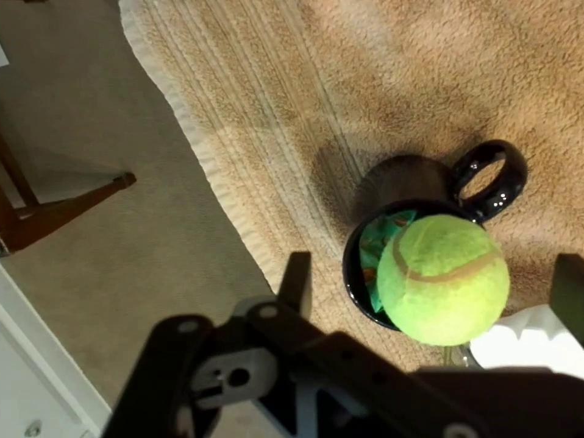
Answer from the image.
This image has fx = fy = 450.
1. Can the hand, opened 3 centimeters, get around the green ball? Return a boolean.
false
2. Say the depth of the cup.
25.5 centimeters
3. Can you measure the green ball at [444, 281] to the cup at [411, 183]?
8.0 centimeters
